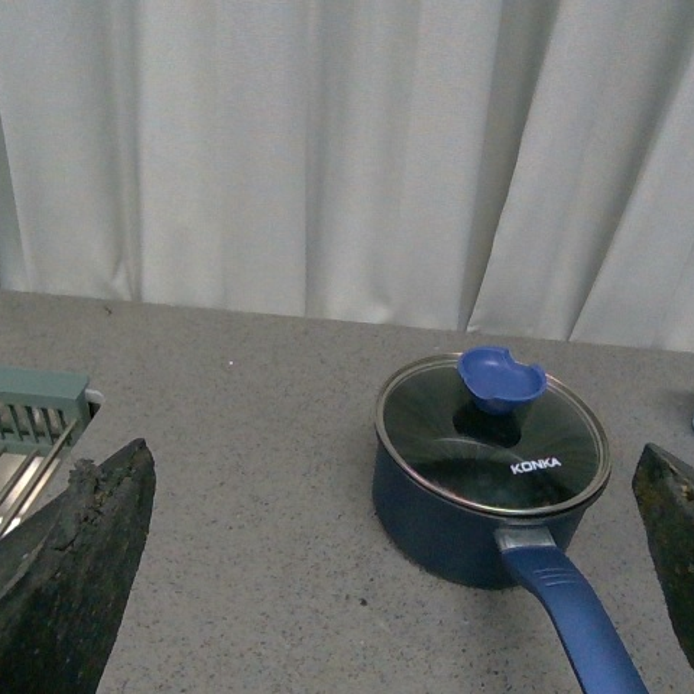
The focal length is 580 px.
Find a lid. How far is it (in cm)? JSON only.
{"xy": [531, 461], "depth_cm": 40.1}
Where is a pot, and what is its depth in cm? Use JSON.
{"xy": [450, 415], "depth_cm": 43.8}
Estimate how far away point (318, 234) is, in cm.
66.7
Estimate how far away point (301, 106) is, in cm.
57.3
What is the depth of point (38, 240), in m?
0.678
